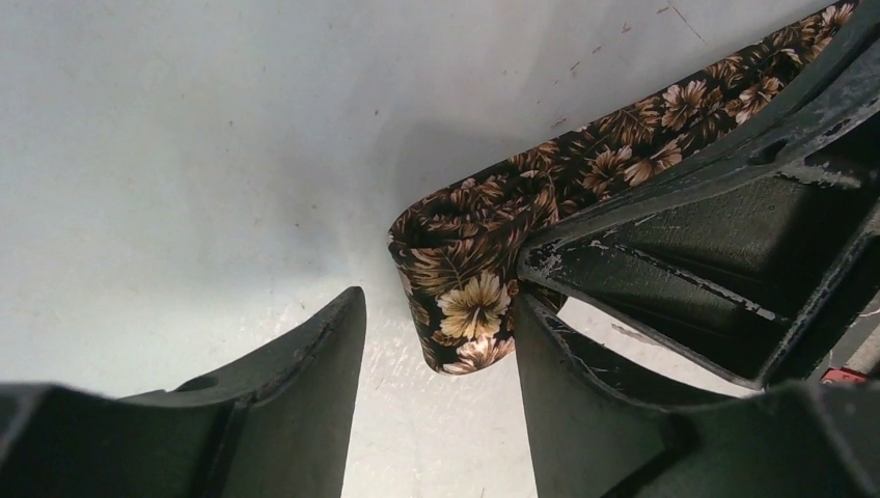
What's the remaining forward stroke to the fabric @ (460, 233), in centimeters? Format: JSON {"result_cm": 1.2}
